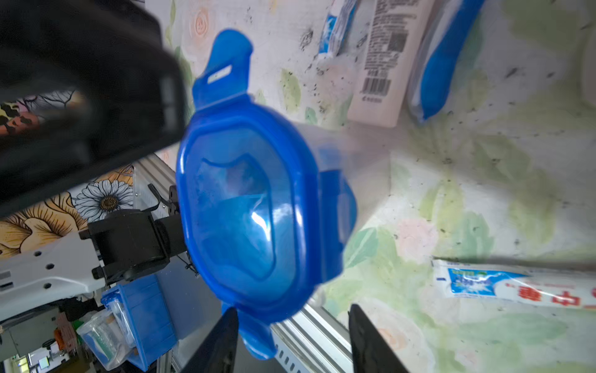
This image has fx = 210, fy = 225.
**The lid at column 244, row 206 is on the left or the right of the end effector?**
left

